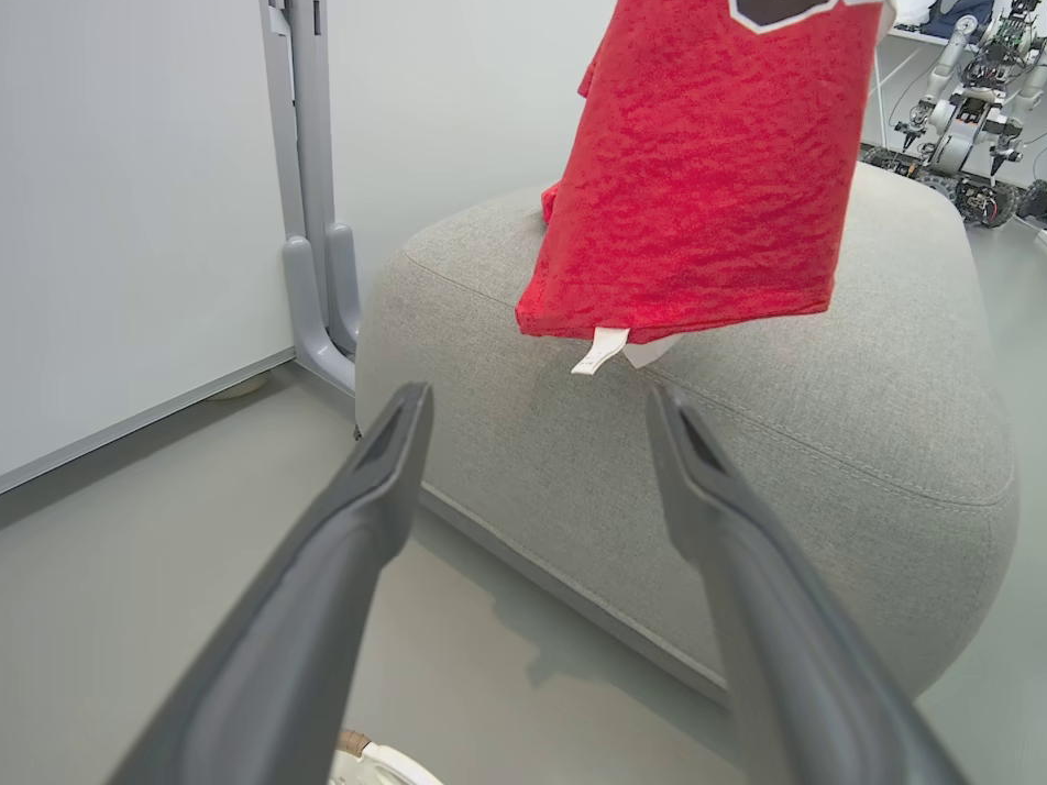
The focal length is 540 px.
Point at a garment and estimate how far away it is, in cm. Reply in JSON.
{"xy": [691, 244], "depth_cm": 25.2}
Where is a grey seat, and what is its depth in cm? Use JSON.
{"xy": [847, 393], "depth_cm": 36.2}
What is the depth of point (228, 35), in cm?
53.0
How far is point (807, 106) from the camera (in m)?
0.220
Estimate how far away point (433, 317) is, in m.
0.468
